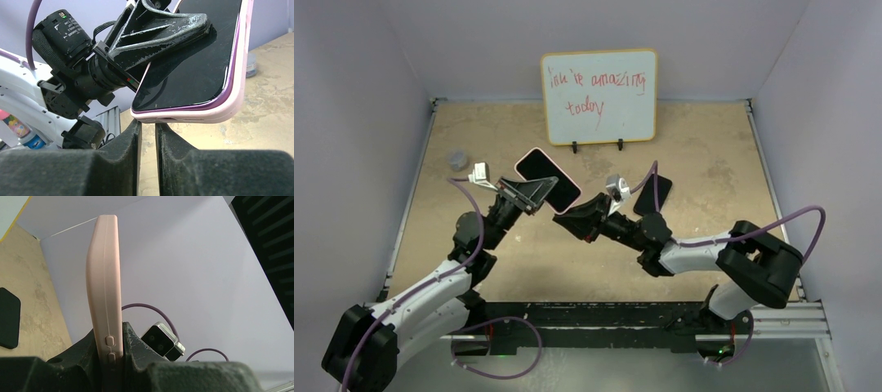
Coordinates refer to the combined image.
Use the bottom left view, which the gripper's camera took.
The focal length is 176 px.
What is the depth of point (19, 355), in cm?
43.1
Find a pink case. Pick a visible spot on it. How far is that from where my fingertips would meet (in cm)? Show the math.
Where the fingertips would meet: at (114, 325), depth ≈ 14.8 cm
Pink case: at (105, 285), depth ≈ 6.9 cm
Ahead = object depth − fingertip depth = 6.9 − 14.8 = -7.9 cm
Right of the fingertips ≈ 0.1 cm
Down from the fingertips ≈ -2.9 cm
Total distance = √(ahead² + right² + down²) = √((-7.9)² + 0.1² + (-2.9)²) = 8.4 cm
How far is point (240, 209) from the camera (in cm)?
226.7
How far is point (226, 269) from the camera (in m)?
0.795
